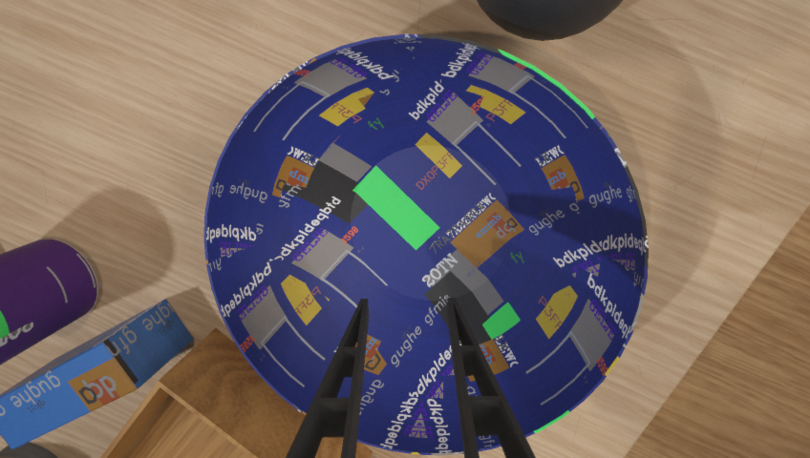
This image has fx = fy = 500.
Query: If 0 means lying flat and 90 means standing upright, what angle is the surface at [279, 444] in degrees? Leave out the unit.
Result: 90
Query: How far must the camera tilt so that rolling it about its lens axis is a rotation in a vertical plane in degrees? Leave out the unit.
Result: 71
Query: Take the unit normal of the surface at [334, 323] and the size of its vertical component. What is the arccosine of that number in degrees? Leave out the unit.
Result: 47
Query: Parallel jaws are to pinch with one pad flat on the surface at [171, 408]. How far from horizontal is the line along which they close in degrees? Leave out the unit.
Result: 90
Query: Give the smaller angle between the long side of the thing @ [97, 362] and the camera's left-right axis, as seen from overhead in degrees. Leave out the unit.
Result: 30
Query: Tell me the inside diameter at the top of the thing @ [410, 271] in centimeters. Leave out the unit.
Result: 18
